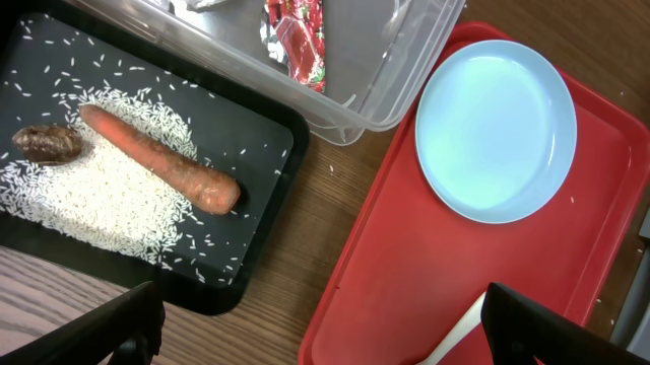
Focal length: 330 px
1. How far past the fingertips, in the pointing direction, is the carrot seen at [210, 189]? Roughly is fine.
17 centimetres
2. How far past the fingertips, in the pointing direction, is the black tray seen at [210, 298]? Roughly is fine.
15 centimetres
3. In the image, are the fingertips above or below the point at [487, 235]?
Below
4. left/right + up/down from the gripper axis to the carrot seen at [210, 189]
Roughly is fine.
Left: 9 centimetres, down: 5 centimetres
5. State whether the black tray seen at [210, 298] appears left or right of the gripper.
Left
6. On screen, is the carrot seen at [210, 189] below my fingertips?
No
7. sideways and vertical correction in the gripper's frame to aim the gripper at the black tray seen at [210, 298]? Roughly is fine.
Left: 10 centimetres, down: 15 centimetres
